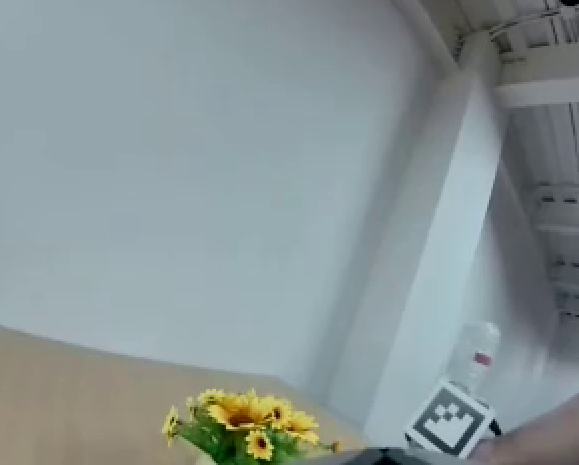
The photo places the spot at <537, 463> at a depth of 0.162 metres.
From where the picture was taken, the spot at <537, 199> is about 2.655 metres away.
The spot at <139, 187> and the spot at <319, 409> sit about 0.845 metres from each other.
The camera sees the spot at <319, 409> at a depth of 0.849 metres.
